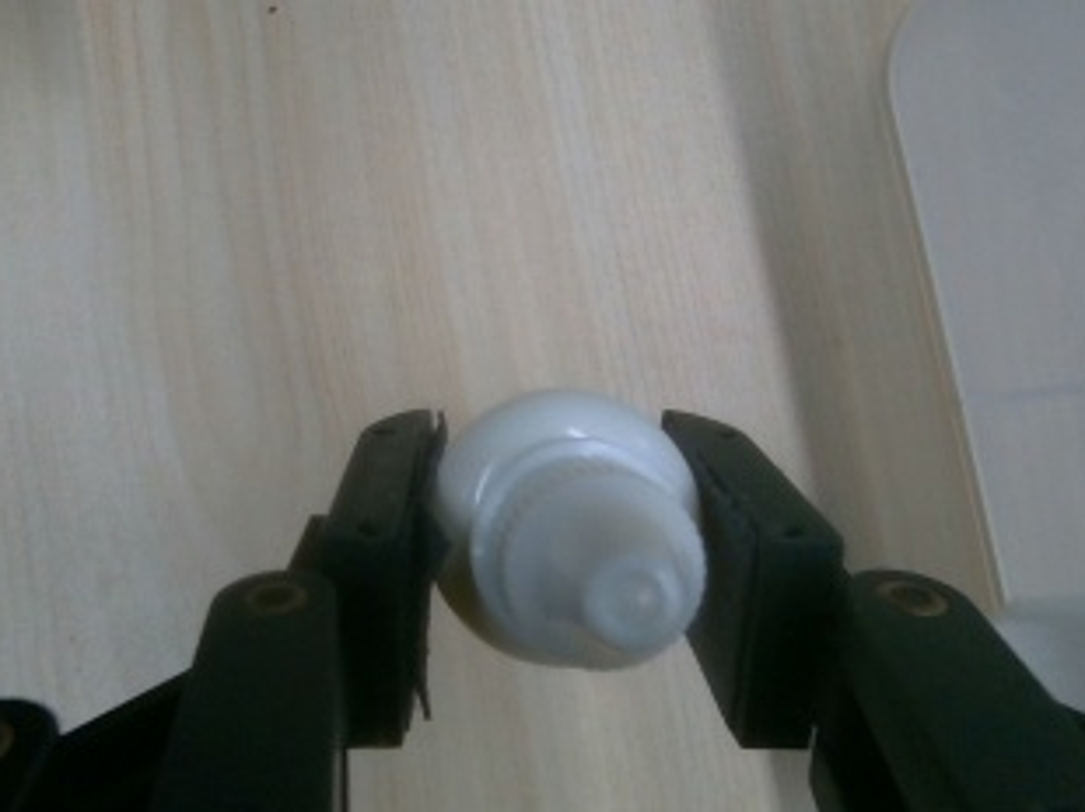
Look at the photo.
Edge to edge, the small bottle @ (568, 530) spans 3 centimeters.
